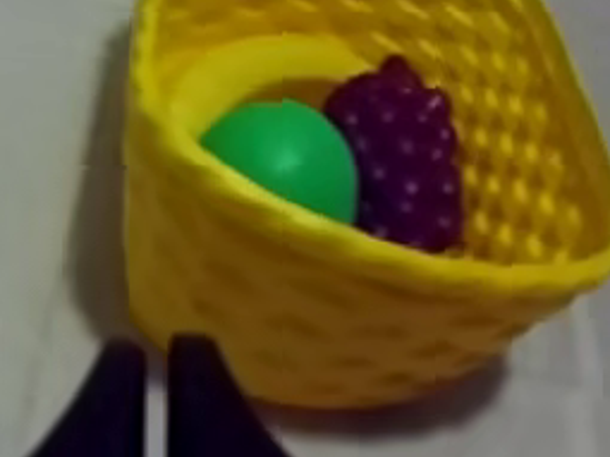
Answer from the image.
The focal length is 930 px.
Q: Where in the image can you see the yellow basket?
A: <369, 305>
